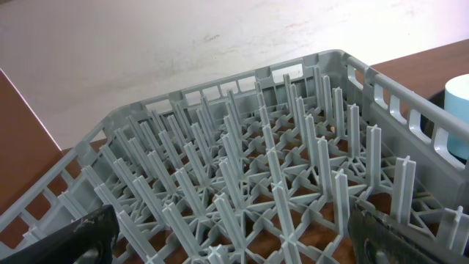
depth from camera for the light blue cup
A. 4.3 cm
B. 26.4 cm
C. 14.5 cm
D. 7.9 cm
-> B
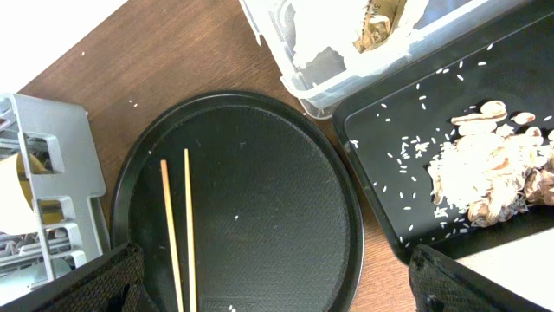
depth from camera for the black tray at pixel (280, 229)
A. 35.2 cm
B. 50.8 cm
C. 24.4 cm
-> A
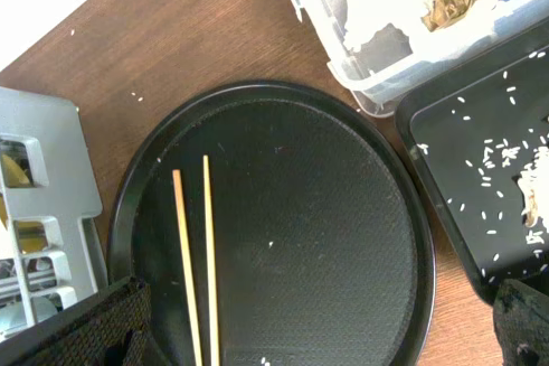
depth from camera for the black tray at pixel (327, 261)
A. 51.0 cm
B. 106.8 cm
C. 73.8 cm
D. 35.2 cm
-> D
